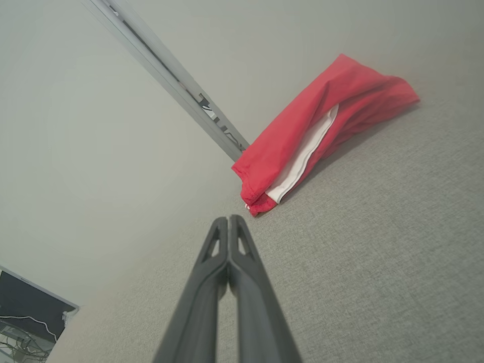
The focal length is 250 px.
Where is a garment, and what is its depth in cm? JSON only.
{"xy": [316, 131], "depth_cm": 28.8}
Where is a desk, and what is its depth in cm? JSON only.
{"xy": [320, 282], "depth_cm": 20.0}
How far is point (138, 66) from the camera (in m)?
0.626
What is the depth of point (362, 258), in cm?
18.9
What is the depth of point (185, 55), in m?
0.619
